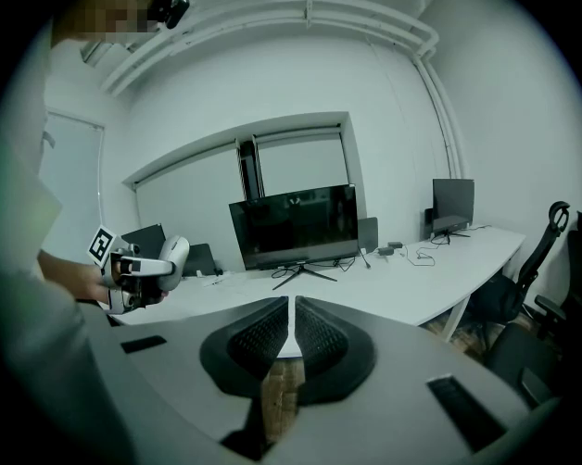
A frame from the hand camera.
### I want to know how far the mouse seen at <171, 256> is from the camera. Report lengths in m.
0.215 m.

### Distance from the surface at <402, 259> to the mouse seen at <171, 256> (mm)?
1016 mm.

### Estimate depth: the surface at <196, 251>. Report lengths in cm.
90.7 cm.

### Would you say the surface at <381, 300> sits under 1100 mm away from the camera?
Yes.

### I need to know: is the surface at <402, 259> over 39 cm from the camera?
Yes.

